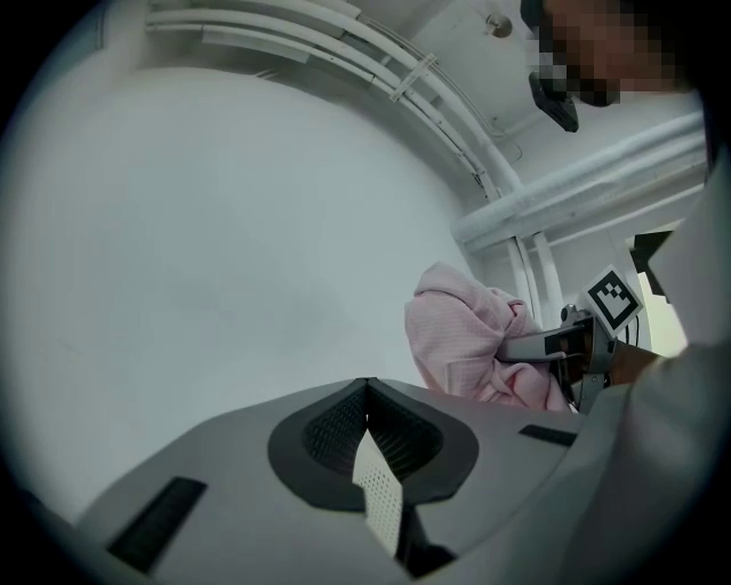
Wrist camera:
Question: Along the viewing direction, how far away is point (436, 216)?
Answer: around 40.7 in

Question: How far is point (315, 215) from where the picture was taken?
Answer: around 21.2 in

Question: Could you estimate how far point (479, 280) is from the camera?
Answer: around 48.1 in

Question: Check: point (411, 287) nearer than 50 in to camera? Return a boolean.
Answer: true

